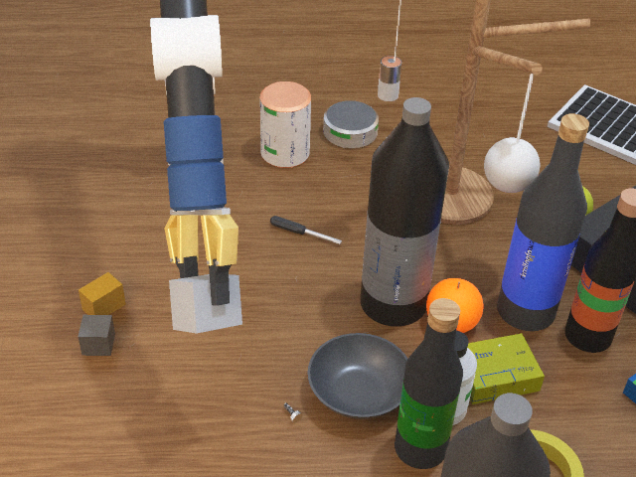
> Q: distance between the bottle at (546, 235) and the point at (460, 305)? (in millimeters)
139
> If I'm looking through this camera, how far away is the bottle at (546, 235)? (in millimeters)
1118
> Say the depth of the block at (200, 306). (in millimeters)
974
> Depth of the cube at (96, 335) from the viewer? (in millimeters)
1161
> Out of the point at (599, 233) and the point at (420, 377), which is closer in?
point at (420, 377)
